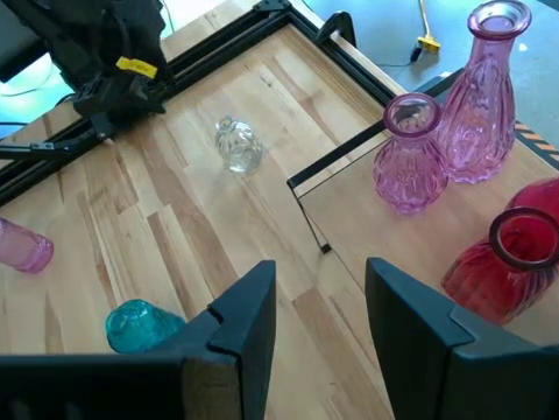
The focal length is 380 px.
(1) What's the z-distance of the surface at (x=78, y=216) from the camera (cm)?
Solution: 65.6 cm
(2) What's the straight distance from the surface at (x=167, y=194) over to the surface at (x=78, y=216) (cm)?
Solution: 17.1 cm
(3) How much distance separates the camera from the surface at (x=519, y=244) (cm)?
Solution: 20.2 cm
